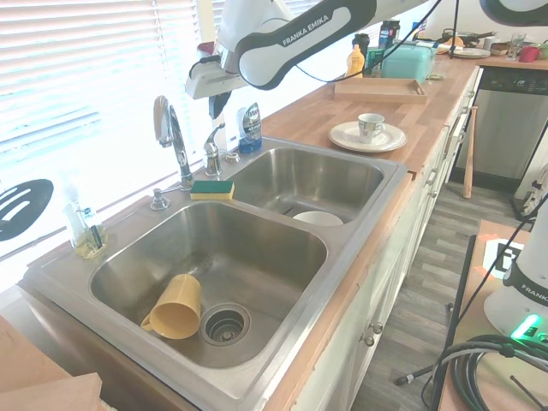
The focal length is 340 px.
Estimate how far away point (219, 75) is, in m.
0.730
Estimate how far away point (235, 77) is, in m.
0.772
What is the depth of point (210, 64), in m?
0.704
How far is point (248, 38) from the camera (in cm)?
57.6
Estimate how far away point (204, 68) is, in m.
0.696
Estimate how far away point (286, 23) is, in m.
0.620
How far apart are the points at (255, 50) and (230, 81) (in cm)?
21.3
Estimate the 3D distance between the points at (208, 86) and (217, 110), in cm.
11.5
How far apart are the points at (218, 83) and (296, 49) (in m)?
0.252
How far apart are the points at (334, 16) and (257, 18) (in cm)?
18.1
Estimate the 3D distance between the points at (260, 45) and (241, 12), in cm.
10.6
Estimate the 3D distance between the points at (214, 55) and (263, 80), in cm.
18.0
